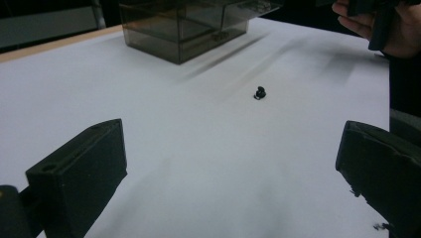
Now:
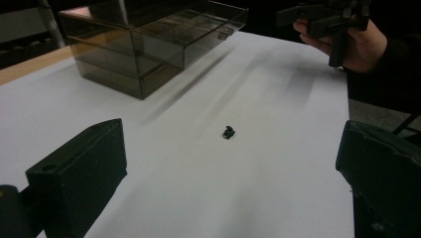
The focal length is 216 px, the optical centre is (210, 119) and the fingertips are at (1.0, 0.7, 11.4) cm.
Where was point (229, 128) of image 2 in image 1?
[261, 89]
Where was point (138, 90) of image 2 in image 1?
[176, 55]
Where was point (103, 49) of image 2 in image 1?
[149, 15]
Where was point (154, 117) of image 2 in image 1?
[188, 78]
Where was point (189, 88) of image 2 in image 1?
[223, 60]
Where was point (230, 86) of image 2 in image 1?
[264, 61]
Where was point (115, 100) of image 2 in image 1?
[153, 64]
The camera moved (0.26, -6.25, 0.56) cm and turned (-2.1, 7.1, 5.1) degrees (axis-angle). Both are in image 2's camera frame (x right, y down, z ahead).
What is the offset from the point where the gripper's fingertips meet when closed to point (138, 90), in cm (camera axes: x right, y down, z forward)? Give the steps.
Same point in image 1: (176, 55)
Lens distortion: small
Corrected for the turn = (176, 55) rotated by (2.1, -7.1, -5.1) degrees = (141, 49)
Parallax in y = 49 - 90 = -41 px
Pixels from centre = 49 - 119 = -70 px
Depth = (focal length * move down - pixels from centre * move ahead) / parallax = (216 * (-6.25) - (-70) * 0.56) / (-41) = (-1350 - (-39.2)) / (-41) = -1310.8 / (-41) = 32.0 cm
Right of the camera = (x - centre x) * depth / focal length = (138 - 210) * 32.0 / 216 = -10.7 cm
Down from the camera = (y - centre y) * depth / focal length = (90 - 119) * 32.0 / 216 = -4.3 cm
From the fingertips = (right, down, depth) - fingertips = (-10.7, -4.3, 32.0) - (1.0, 0.7, 11.4) = (-11.7, -5.0, 20.6) cm
Between the fingers? no
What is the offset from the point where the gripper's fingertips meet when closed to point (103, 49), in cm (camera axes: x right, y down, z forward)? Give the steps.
Same point in image 1: (149, 15)
Lens distortion: small
Corrected for the turn = (149, 15) rotated by (2.1, -7.1, -5.1) degrees = (107, 7)
Parallax in y = 7 - 49 = -42 px
Pixels from centre = 7 - 119 = -112 px
Depth = (focal length * move down - pixels from centre * move ahead) / parallax = (216 * (-6.25) - (-112) * 0.56) / (-42) = (-1350 - (-62.72)) / (-42) = -1287.28 / (-42) = 30.6 cm
Right of the camera: about -15.3 cm
Down from the camera: about -10.1 cm
From the fingertips = (right, down, depth) - fingertips = (-15.3, -10.1, 30.6) - (1.0, 0.7, 11.4) = (-16.3, -10.8, 19.2) cm
Between the fingers? no
